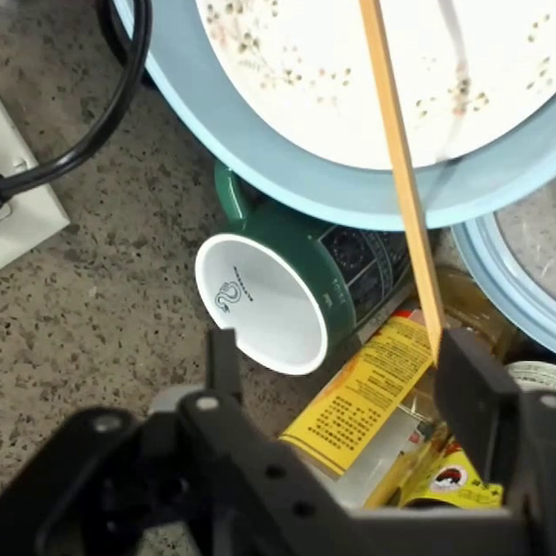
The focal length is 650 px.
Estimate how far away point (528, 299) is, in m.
0.345
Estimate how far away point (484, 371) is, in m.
0.141
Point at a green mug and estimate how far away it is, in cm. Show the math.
Location: (296, 273)
Edges: (199, 248), (372, 314)
Apparent size = √((372 − 199)² + (314 − 248)²) = 185 px
Actual size ≈ 9.5 cm
Distance from the camera = focal length × actual size / apparent size = 650 × 9.5 / 185 = 33.4 cm
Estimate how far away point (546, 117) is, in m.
0.217
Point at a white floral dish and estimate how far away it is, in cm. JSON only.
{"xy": [489, 43], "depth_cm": 23.2}
